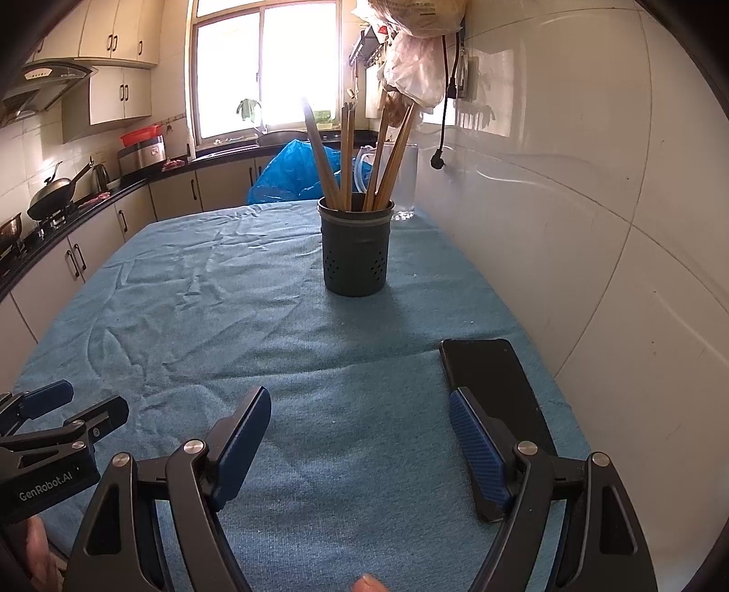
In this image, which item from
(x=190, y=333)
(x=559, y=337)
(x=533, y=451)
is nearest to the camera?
(x=533, y=451)

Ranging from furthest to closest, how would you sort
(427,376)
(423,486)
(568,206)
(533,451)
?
1. (568,206)
2. (427,376)
3. (423,486)
4. (533,451)

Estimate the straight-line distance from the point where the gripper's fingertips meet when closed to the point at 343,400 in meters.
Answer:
0.083

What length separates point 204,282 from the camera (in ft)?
1.107

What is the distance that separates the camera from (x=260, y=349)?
247mm

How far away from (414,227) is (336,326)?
29.2 centimetres

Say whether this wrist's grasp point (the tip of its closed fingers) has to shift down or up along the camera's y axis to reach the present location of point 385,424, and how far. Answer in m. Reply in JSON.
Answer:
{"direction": "down", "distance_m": 0.041}

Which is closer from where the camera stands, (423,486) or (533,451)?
(533,451)

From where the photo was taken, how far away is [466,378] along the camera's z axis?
0.697 ft

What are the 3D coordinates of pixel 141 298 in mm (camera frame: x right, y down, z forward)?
(-309, -25, 308)

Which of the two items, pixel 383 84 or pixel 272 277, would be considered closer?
pixel 272 277

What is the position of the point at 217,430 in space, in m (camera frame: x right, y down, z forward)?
(-0.047, 0.038, 0.078)

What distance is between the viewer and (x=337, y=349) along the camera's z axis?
25.0cm

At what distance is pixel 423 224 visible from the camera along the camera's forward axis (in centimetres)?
49.5

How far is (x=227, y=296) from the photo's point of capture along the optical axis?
31.2 centimetres

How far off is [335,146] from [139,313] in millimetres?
1354

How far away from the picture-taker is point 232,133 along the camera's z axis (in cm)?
161.7

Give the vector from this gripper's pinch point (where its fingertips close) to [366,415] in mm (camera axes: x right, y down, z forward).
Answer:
(4, 36, 68)

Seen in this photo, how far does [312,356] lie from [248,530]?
0.155m

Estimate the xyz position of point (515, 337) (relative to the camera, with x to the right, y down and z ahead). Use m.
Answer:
(0.164, 0.023, 0.261)

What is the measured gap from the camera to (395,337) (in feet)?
0.862

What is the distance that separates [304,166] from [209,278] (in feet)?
1.994

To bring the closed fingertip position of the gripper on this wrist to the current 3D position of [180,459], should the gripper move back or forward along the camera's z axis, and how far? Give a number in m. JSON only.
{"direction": "back", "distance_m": 0.068}

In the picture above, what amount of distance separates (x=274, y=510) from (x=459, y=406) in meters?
0.129

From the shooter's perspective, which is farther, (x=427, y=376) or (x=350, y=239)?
(x=350, y=239)

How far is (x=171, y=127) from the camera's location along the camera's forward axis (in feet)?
4.484

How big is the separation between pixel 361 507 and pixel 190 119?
7.807ft
